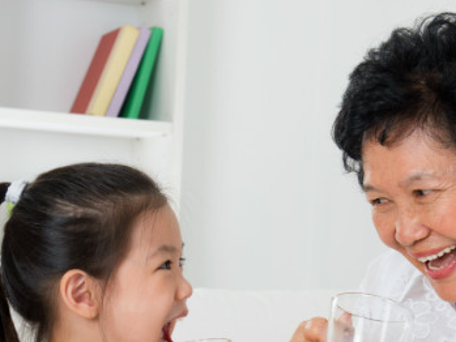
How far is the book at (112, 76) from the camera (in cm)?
358.8
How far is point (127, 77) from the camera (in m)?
3.613
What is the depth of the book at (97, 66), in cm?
364.8
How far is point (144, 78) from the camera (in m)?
3.639
